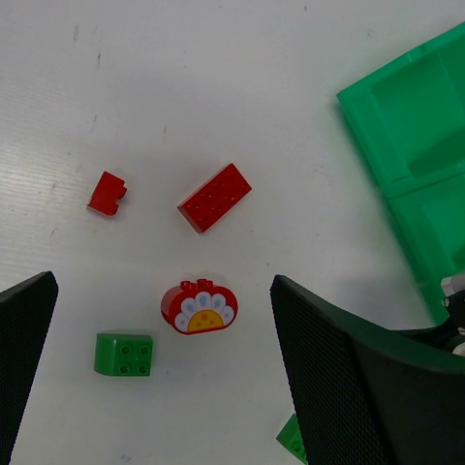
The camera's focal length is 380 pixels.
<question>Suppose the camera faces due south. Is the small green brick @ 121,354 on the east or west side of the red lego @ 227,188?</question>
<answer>east</answer>
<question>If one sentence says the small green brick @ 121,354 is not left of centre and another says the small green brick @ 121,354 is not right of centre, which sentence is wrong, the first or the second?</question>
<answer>the first</answer>
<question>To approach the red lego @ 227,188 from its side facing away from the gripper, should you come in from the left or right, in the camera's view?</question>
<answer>right</answer>
